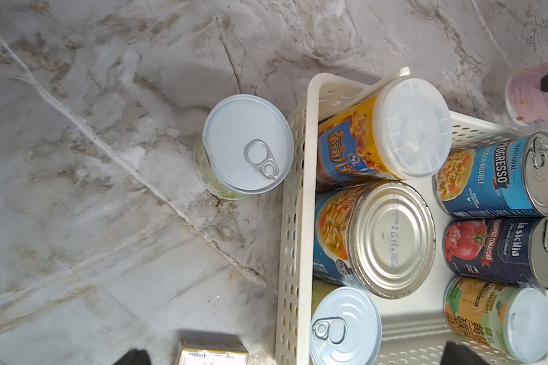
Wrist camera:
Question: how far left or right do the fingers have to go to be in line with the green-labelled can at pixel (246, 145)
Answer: left: 1.6 inches

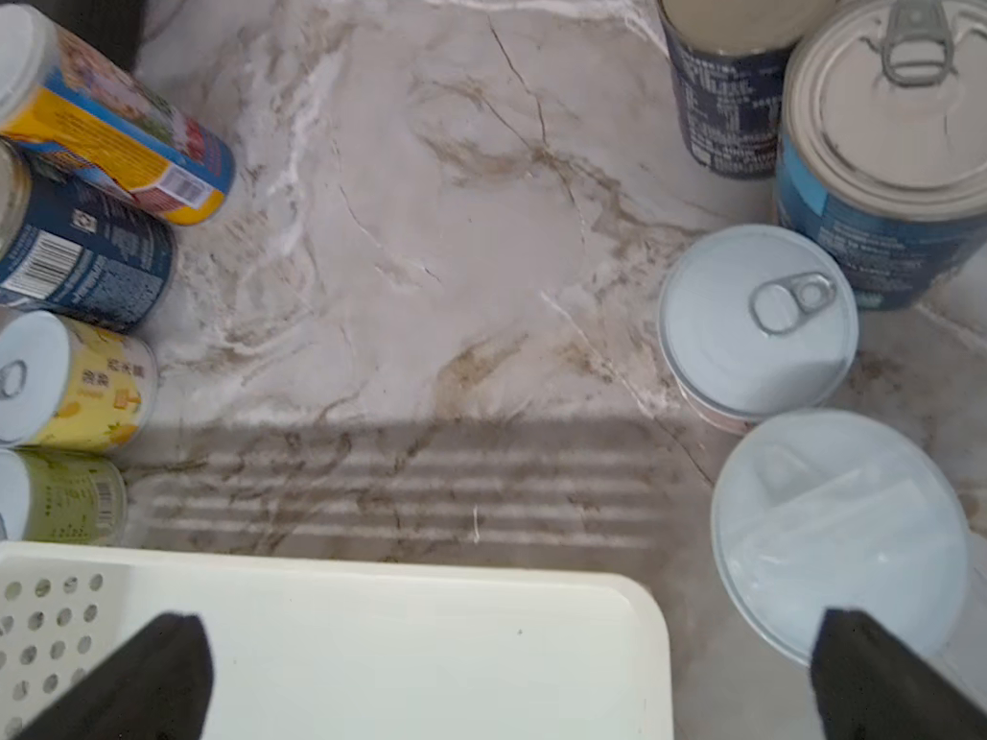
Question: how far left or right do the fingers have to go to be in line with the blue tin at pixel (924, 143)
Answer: right: 5.2 inches

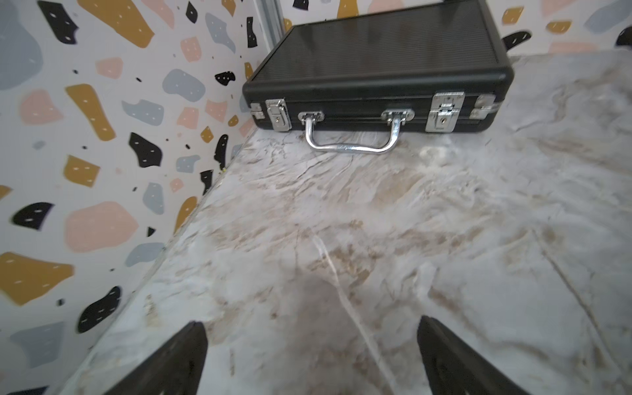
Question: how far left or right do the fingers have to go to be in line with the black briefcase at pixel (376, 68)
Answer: right: 2.8 inches

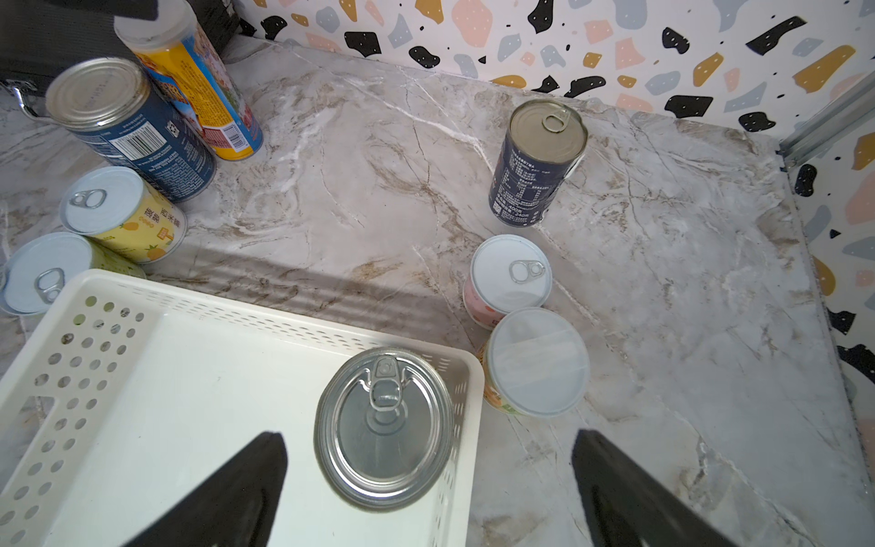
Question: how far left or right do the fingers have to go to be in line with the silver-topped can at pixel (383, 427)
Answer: left: 1.2 inches

